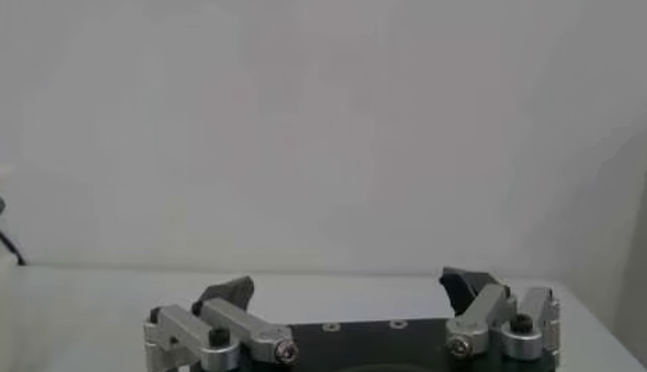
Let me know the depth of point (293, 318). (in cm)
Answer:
49.7 centimeters
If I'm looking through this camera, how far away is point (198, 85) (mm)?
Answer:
565 millimeters
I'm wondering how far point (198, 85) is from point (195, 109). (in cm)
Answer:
3.0 centimeters
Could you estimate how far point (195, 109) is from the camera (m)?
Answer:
0.572 meters
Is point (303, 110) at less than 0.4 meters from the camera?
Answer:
no
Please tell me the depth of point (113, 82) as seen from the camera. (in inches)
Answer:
22.7 inches
